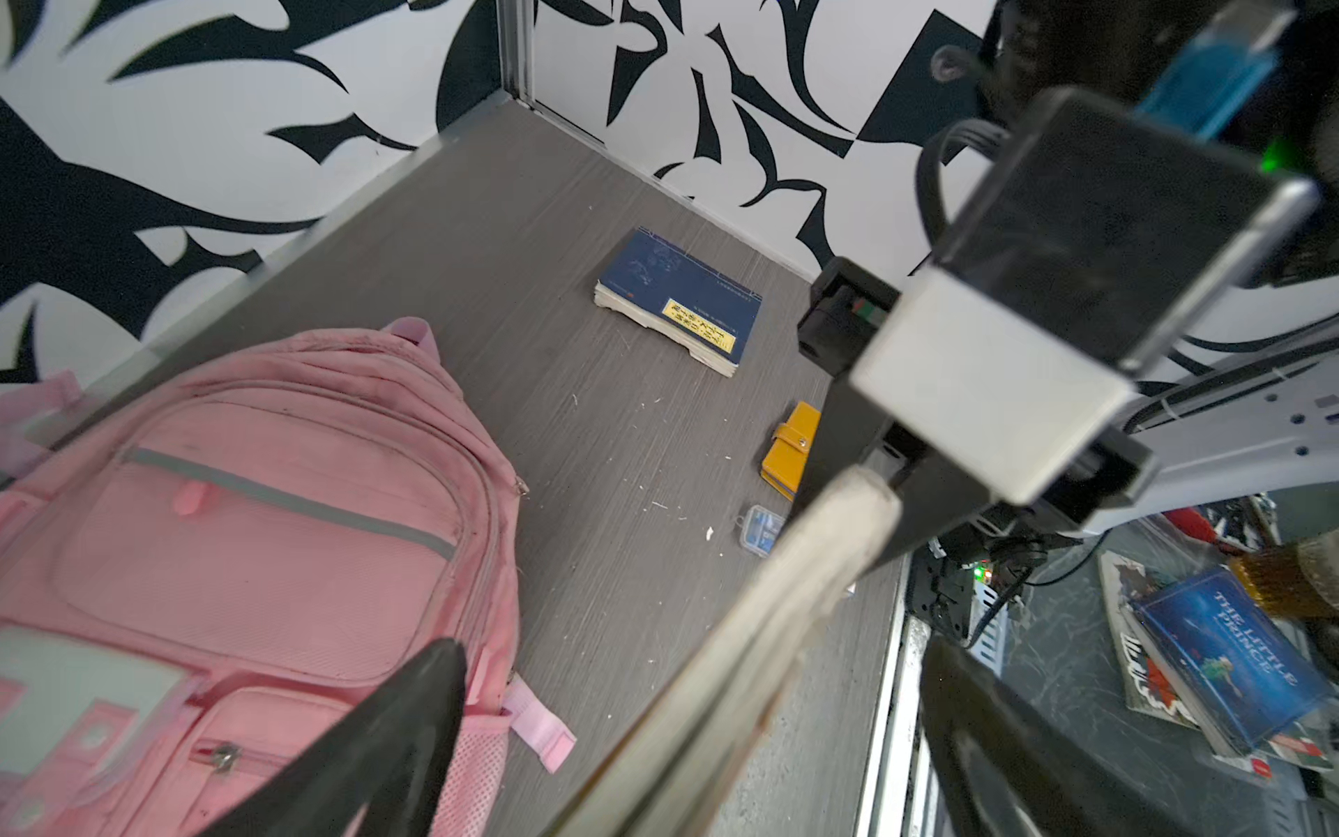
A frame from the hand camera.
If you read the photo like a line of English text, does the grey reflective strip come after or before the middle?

Before

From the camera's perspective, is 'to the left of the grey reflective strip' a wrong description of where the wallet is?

Yes

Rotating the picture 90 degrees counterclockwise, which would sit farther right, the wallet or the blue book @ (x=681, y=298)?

The wallet

